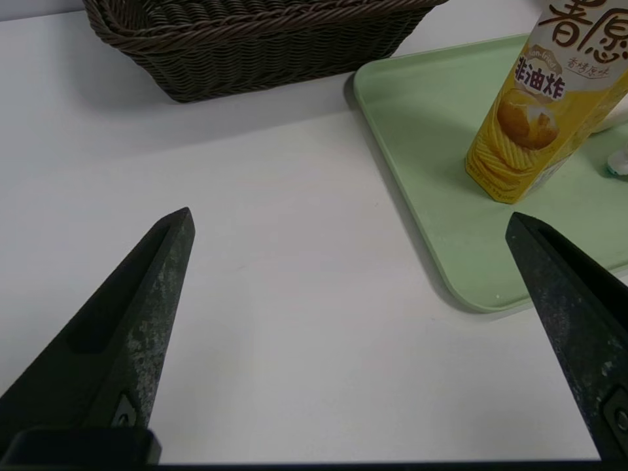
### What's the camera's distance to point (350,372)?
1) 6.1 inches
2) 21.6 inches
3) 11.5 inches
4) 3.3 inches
3)

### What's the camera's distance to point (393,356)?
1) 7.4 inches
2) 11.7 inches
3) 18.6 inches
2)

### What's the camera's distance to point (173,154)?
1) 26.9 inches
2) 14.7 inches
2)

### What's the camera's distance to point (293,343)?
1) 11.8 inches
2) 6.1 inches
1)

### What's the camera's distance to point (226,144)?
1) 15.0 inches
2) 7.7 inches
1)

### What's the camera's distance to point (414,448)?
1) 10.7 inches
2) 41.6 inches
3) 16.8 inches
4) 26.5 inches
1)

